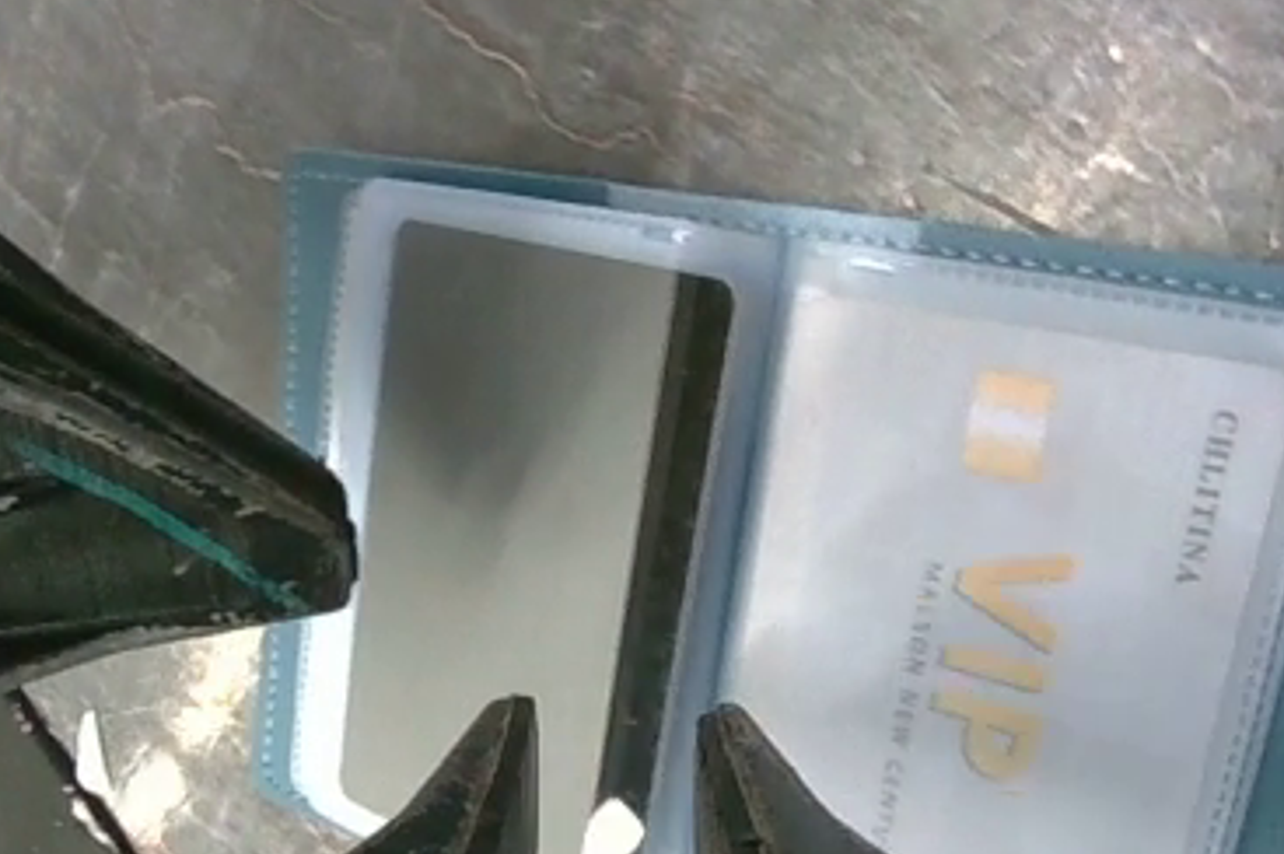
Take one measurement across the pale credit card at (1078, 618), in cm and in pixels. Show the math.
Actual size ≈ 6.0 cm
Endpoints: (750, 548), (1280, 661)
Size in the image = √((1280 − 750)² + (661 − 548)²) = 542 px
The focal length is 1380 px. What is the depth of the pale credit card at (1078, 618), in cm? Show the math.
Depth = focal length × actual size ÷ size in the image = 1380 × 6.0 ÷ 542 = 15.3 cm
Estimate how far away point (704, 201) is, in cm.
16.9
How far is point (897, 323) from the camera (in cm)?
15.3
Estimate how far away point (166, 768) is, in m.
0.248
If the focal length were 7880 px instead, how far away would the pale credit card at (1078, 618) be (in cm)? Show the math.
Depth = focal length × actual size ÷ size in the image = 7880 × 6.0 ÷ 542 = 87.2 cm
